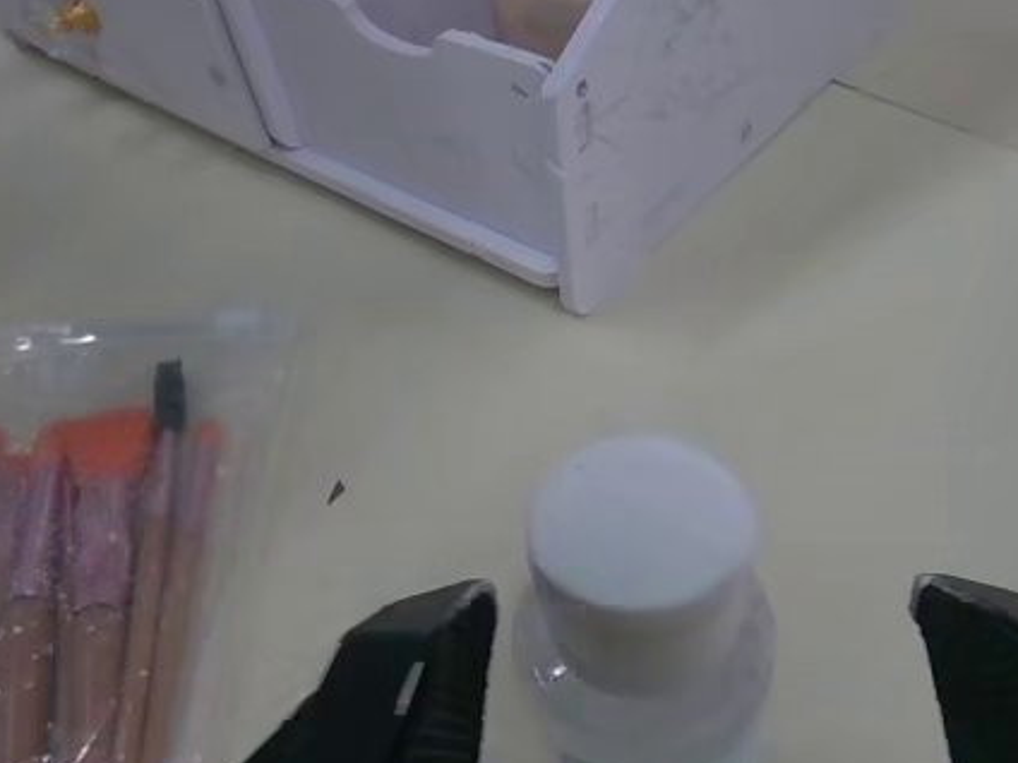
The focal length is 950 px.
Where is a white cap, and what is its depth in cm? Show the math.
Position in the image: (642, 526)
Opposite edges: (642, 437), (642, 692)
Apparent size = 692 - 437 = 255 px
Physical size ≈ 2.5 cm
Depth = focal length * physical size / apparent size = 950 * 2.5 / 255 = 9.3 cm
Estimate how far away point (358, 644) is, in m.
0.089
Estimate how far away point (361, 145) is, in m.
0.269
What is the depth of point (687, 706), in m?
0.100
